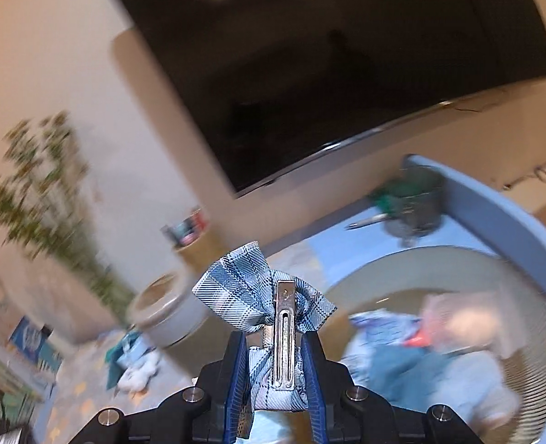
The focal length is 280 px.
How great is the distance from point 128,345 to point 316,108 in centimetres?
51.7

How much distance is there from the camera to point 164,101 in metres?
0.477

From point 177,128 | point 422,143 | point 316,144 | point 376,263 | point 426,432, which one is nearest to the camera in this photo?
point 426,432

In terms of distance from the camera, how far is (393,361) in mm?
199

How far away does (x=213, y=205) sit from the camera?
0.571 metres

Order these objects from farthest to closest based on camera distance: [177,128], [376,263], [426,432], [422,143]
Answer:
[422,143] > [177,128] > [376,263] > [426,432]

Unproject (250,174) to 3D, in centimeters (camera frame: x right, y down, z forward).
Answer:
(-3.6, -7.7, 45.5)

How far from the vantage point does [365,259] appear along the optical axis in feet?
1.411

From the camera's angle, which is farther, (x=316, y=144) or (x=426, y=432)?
(x=316, y=144)

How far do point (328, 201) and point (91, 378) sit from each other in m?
0.683

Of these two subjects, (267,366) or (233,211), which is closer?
(267,366)

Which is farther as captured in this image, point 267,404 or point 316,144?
point 316,144

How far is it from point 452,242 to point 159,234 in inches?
22.14

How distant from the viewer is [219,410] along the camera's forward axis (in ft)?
0.214

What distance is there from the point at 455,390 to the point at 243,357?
0.559ft

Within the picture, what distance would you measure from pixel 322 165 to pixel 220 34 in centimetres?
32.1

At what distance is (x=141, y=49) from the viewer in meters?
0.426

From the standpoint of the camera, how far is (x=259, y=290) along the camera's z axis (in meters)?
0.121

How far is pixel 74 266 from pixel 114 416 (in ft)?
1.942

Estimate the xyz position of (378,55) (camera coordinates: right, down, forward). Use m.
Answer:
(0.171, -0.284, 0.388)

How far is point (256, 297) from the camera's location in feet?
0.393

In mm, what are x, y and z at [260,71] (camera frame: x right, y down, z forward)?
(-18, -233, 391)

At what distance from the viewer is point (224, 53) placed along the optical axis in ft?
1.228
